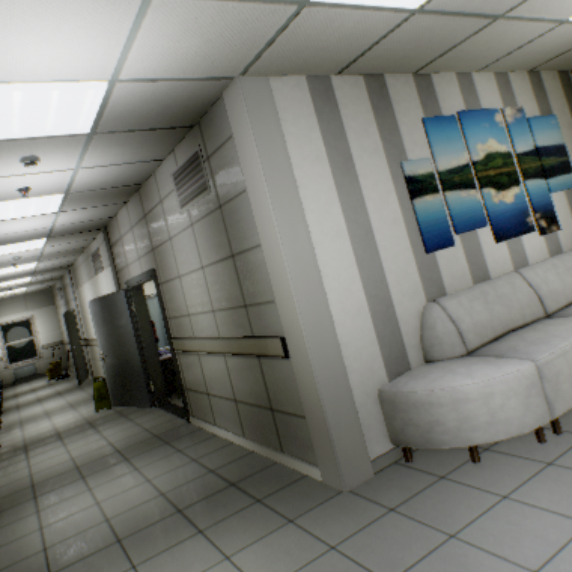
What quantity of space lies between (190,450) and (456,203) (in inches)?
155

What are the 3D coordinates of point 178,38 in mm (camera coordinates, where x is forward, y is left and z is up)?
(2859, 681, 1570)

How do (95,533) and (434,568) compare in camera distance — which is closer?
(434,568)

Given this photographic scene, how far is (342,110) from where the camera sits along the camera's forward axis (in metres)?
4.22

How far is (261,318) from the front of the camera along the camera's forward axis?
4.35 m

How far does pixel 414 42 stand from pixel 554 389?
2961 millimetres

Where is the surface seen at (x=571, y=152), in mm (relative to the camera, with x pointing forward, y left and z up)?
(6005, -3540, 1686)

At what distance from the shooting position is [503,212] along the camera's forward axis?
5149 millimetres

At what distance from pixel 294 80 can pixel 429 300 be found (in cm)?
231

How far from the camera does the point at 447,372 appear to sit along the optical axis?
3.85 m

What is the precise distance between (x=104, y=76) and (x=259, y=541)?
3.31 meters

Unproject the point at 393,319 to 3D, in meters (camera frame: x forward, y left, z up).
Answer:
(4.26, -0.92, -0.27)

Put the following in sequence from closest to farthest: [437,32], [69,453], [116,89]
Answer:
[116,89] < [437,32] < [69,453]

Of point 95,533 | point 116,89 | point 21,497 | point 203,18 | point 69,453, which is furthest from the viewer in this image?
point 69,453

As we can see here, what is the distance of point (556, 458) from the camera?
3539 millimetres

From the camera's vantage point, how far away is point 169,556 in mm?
3525

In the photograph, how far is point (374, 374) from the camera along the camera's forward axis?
4091 mm

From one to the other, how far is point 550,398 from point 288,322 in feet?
6.59

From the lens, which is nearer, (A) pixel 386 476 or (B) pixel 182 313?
(A) pixel 386 476

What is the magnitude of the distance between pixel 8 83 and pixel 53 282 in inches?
604

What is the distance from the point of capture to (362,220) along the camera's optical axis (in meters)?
4.20

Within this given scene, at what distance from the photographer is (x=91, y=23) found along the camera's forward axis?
2.46 m

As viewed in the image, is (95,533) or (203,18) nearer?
(203,18)
